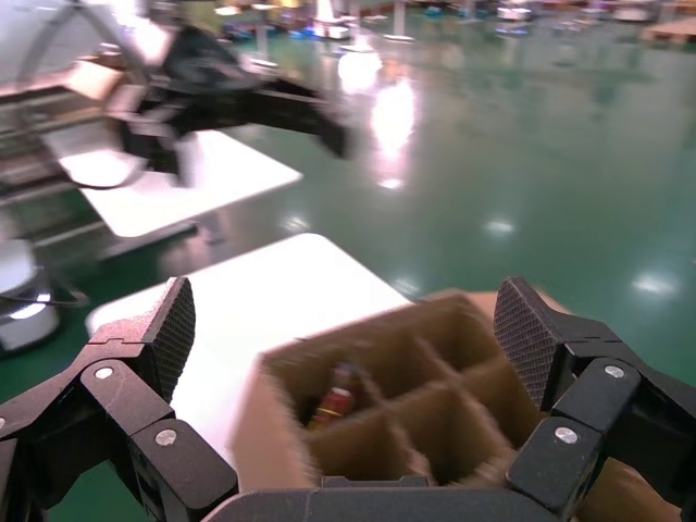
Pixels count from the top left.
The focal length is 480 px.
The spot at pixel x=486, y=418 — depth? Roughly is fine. It's 45 centimeters away.
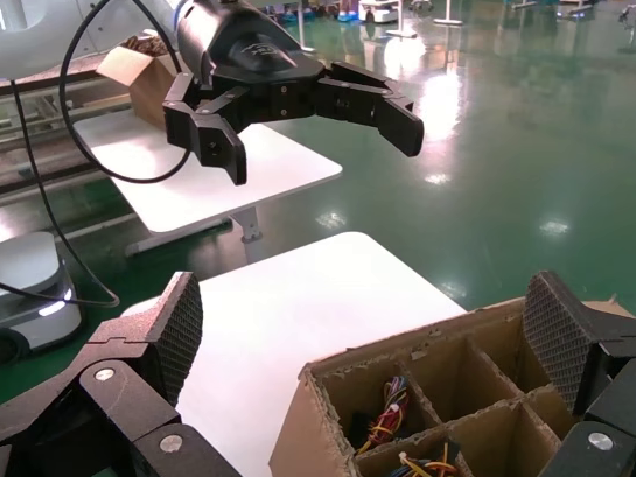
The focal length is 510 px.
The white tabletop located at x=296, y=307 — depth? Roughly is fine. It's 104 centimeters away.
